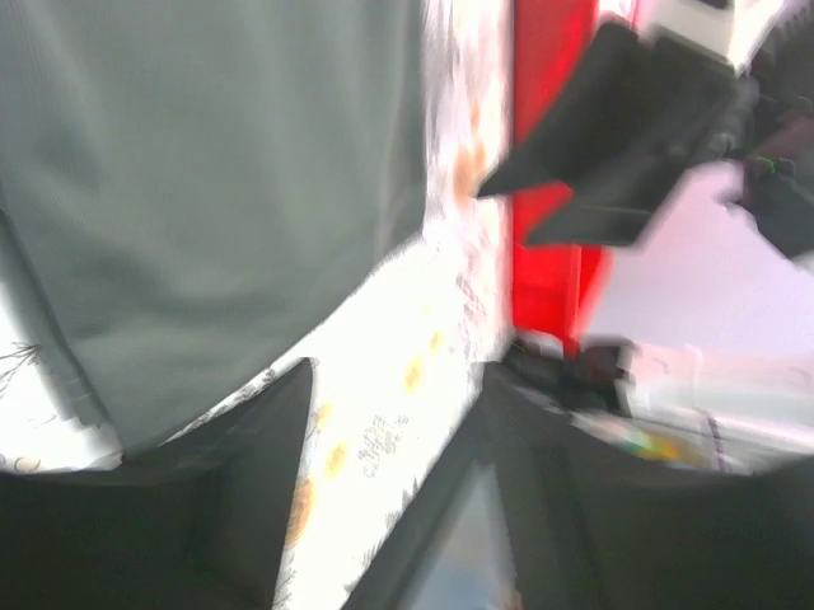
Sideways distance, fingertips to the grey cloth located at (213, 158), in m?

Should be 0.075 m to the left.

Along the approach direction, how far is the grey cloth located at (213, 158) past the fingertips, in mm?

Around 95 mm forward.

